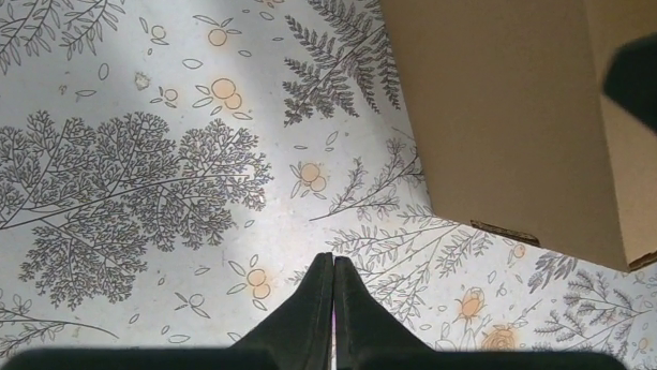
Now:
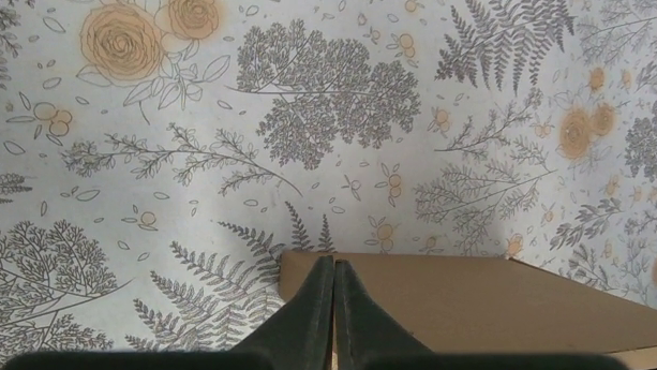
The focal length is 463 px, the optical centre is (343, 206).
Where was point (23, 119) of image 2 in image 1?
out of view
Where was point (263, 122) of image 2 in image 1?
[26, 263]
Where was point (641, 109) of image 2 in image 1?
hidden
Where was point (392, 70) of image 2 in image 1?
[212, 134]
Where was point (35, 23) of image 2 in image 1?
out of view
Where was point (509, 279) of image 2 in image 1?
out of view
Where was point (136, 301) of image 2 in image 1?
out of view
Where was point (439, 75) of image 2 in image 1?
[291, 118]
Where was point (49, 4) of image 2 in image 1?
out of view
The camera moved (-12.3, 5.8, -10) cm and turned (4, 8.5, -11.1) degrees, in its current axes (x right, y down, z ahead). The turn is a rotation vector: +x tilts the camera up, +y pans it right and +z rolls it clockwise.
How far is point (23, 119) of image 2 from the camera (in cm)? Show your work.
In image 1: out of view, so can't triangulate
Depth ≈ 22.2 cm
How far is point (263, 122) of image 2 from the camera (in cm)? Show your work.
In image 1: (26, 263)
Lens distortion: small
Without the rotation = (26, 263) rotated by (-4, -8.5, 11.1) degrees = (-99, 227)
Parallax in x = -99 - 263 = -362 px
Pixels from centre = -99 - 343 = -442 px
Depth = (focal length × move right - pixels from centre × move ahead) / parallax = (463 × (-12.3) - (-442) × (-10)) / (-362) = (-5694.9 - 4420) / (-362) = -10114.9 / (-362) = 27.9 cm
